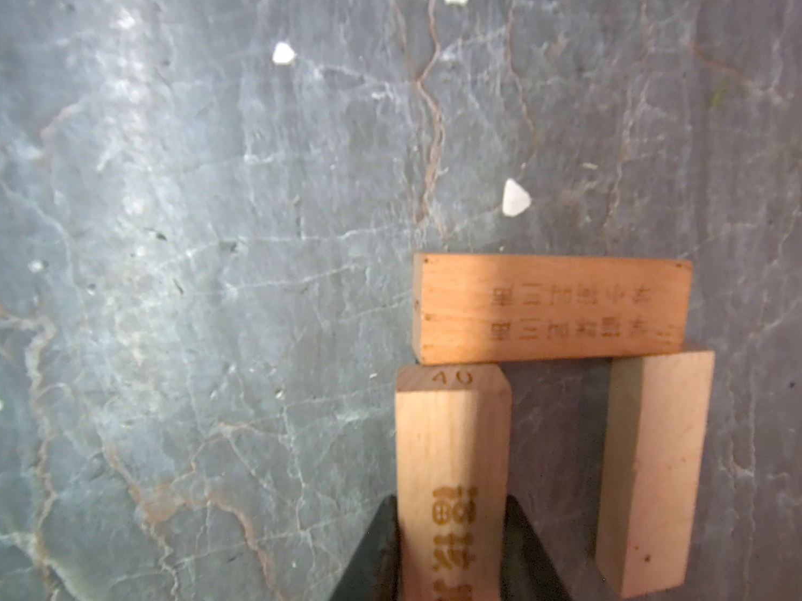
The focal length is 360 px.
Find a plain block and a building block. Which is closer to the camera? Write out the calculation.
Plain block: at (651, 473), depth ≈ 11.0 cm
Building block: at (450, 439), depth ≈ 7.7 cm
Compare the depths: 7.7 < 11.0
Closer to the camera: building block
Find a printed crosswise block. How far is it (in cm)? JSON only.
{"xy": [549, 306], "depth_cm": 9.3}
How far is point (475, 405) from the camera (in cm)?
7.6
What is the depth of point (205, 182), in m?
0.083
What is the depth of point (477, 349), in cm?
9.0
